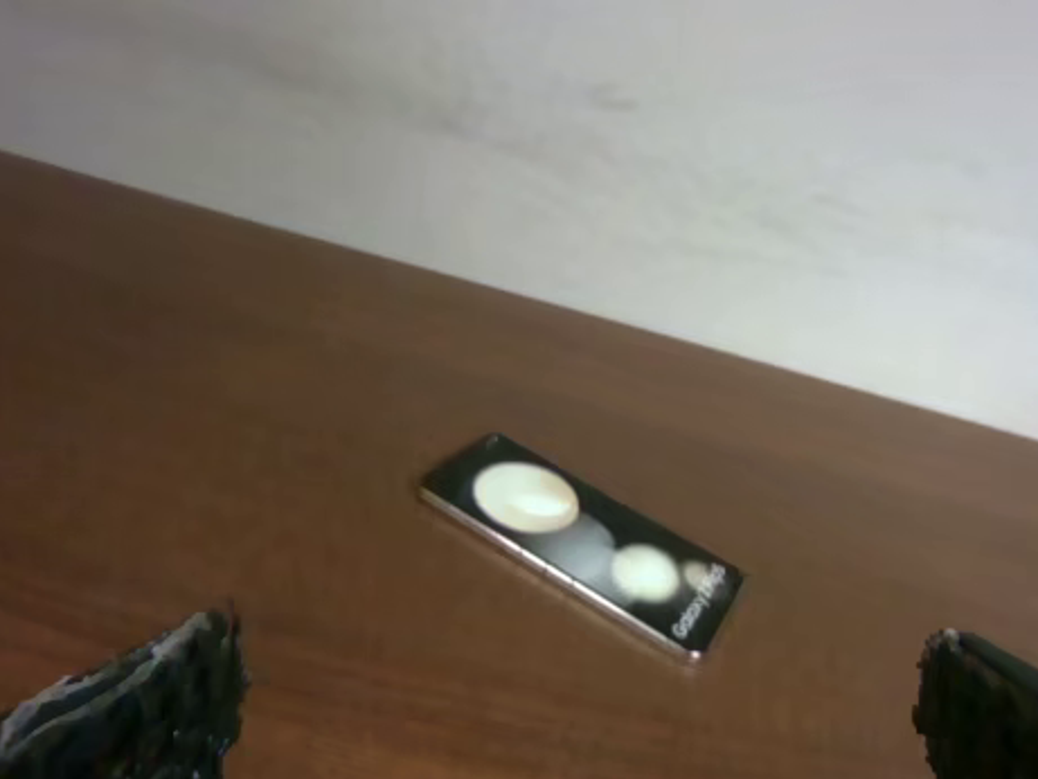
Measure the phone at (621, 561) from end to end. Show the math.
True size ≈ 16.6 cm
Edges: (444, 461), (724, 620)
Size in pixels = sqrt((724 - 444)^2 + (620 - 461)^2) = 322 px
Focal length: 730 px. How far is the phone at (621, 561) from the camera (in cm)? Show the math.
Distance = focal length * true size / size in pixels = 730 * 16.6 / 322 = 37.6 cm
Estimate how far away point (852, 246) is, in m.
0.576
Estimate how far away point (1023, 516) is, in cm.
52.1
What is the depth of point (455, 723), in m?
0.273
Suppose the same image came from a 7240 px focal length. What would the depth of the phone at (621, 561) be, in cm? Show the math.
Distance = focal length * true size / size in pixels = 7240 * 16.6 / 322 = 373.2 cm
